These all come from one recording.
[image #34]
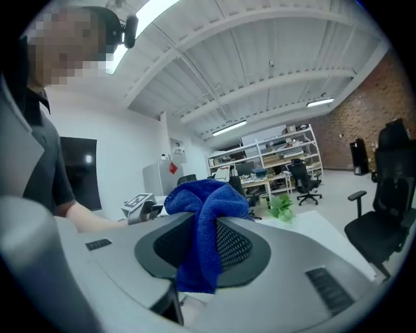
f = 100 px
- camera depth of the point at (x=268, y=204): 214 centimeters.
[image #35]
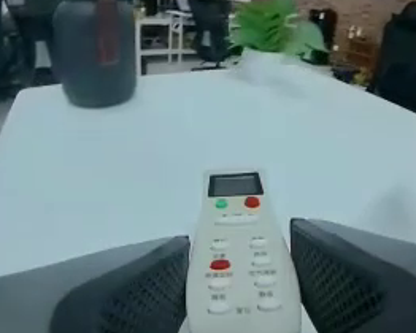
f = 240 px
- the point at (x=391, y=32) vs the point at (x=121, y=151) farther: The point at (x=391, y=32).
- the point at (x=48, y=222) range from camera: 20 centimeters.
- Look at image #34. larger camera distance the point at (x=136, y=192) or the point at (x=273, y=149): The point at (x=273, y=149).
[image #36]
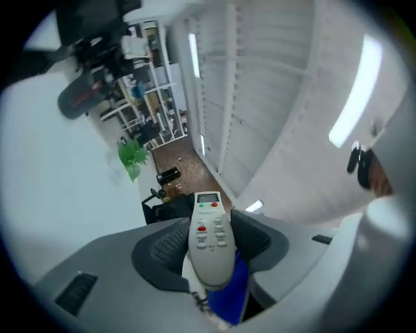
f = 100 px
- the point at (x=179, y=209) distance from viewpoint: 132 centimeters.
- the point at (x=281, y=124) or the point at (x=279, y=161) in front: The point at (x=281, y=124).
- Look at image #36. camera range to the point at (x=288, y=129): 128 centimeters.
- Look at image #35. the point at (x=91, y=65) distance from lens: 32 centimeters.
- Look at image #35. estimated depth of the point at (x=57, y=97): 40 centimeters.
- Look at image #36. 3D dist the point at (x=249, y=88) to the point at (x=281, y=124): 97 centimeters.
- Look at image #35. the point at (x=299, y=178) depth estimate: 27 centimeters.
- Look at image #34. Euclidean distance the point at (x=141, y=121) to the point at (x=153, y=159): 86 centimeters.
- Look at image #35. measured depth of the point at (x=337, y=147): 33 centimeters.
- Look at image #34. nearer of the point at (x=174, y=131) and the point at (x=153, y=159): The point at (x=153, y=159).
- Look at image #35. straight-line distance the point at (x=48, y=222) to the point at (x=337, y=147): 37 centimeters.
